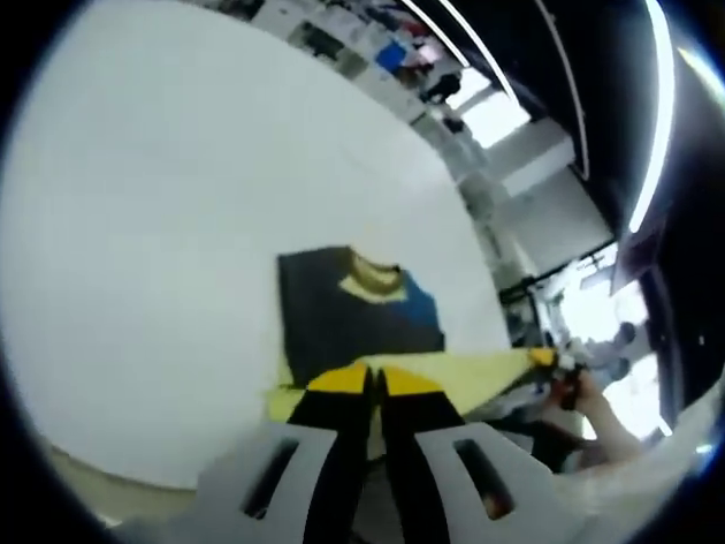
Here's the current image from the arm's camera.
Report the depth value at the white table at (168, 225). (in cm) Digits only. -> 20.4
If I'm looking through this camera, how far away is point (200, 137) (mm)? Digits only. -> 264
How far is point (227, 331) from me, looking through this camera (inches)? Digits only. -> 8.6
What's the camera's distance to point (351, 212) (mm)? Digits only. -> 438
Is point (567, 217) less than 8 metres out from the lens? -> Yes.
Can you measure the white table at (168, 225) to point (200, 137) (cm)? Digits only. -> 16.0
